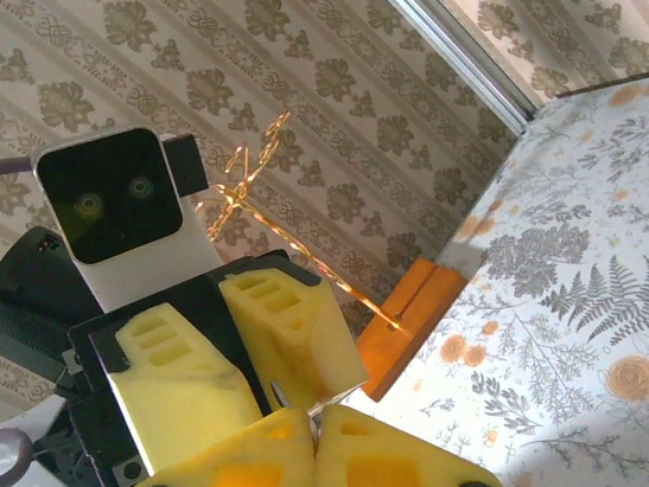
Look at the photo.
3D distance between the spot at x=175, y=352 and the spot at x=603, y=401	0.412 m
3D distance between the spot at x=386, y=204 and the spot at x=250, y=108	0.271 m
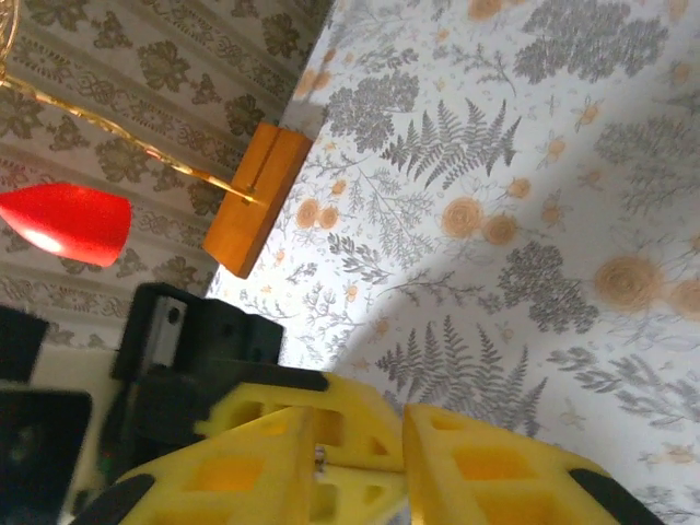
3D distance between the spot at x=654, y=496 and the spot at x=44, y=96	0.608 m
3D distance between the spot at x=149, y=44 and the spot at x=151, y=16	0.034 m
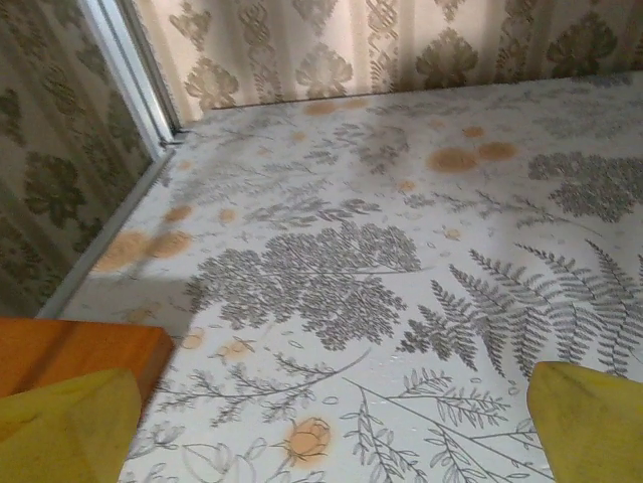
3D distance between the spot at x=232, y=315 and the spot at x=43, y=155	0.257 m
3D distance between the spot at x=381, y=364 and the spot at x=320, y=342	0.036 m
